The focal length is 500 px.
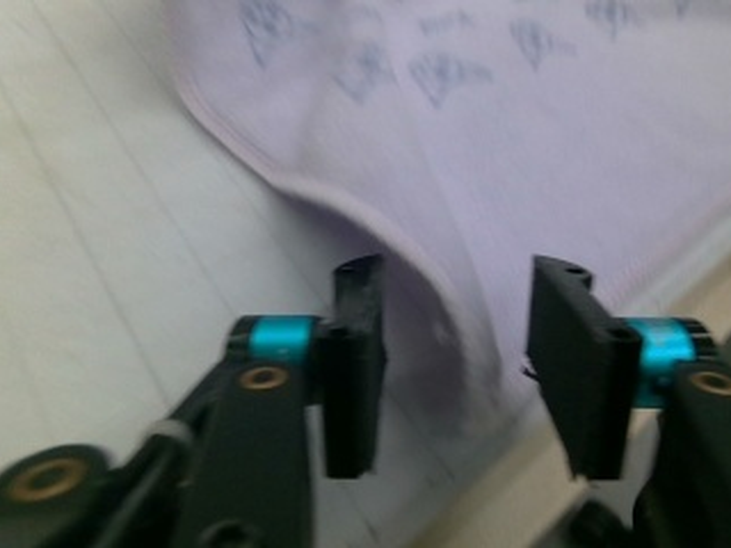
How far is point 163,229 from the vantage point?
0.13 meters

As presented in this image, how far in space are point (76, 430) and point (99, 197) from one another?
0.202 ft

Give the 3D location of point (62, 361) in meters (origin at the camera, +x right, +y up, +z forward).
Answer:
(-0.063, -0.018, 0.109)

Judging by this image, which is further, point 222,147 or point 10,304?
point 222,147

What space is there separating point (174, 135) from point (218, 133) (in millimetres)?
15

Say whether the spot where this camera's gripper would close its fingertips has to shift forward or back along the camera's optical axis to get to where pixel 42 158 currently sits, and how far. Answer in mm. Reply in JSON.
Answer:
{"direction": "forward", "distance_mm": 29}

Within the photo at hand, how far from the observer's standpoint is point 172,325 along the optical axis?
0.382ft

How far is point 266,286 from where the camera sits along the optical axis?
125 millimetres

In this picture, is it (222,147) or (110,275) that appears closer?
(110,275)

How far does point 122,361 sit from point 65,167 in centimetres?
6.2

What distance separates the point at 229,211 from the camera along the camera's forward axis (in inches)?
5.37

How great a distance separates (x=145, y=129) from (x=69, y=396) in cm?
8.1

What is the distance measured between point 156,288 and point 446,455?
3.04 inches

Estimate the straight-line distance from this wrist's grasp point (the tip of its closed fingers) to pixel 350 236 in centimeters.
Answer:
3.1

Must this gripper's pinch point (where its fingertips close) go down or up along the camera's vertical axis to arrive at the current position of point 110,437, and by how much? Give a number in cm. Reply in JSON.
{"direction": "down", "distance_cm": 2.6}

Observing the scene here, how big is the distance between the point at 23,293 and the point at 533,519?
0.12m

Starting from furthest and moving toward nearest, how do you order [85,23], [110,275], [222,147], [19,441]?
[85,23] → [222,147] → [110,275] → [19,441]

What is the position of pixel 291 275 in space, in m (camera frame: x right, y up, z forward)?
(-0.018, 0.000, 0.127)

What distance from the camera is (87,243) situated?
126 mm

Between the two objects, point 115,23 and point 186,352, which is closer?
point 186,352

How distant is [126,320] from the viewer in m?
0.12

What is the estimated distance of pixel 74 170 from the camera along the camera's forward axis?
0.14 m

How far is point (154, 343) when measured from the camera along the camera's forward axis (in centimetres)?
11.3

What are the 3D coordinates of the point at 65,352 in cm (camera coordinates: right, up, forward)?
(-6.4, -1.7, 11.0)

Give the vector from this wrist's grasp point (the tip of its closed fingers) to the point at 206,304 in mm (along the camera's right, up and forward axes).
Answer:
(-57, -1, 9)

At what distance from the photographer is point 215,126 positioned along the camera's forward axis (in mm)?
144

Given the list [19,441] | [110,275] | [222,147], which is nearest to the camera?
[19,441]
